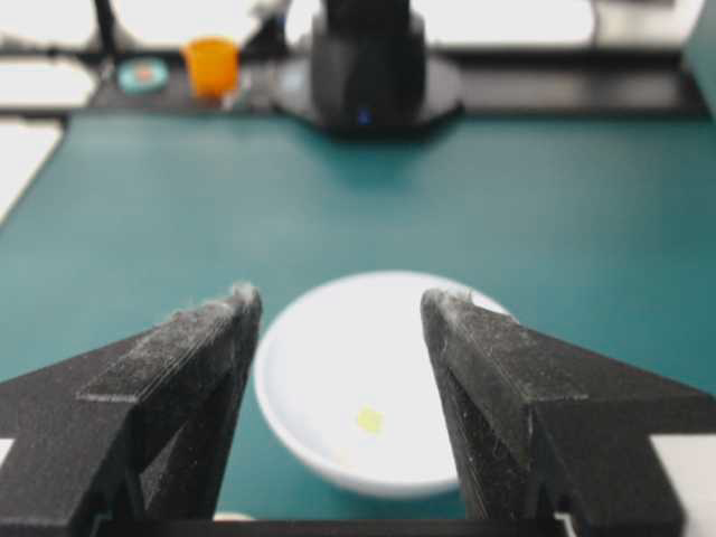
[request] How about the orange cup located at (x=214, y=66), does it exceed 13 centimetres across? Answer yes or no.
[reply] no
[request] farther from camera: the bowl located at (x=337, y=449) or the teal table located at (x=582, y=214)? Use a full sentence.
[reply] Of the pair the bowl located at (x=337, y=449) and the teal table located at (x=582, y=214), the one farther out is the teal table.
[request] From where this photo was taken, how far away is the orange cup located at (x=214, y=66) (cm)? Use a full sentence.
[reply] The orange cup located at (x=214, y=66) has a depth from the camera of 78.4 centimetres.
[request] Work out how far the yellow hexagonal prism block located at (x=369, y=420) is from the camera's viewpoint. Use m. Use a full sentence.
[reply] From the viewpoint of this photo, the yellow hexagonal prism block located at (x=369, y=420) is 0.423 metres away.
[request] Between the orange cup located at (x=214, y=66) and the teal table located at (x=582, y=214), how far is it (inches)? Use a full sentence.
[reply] A straight line from the teal table located at (x=582, y=214) to the orange cup located at (x=214, y=66) would be 16.5 inches long.
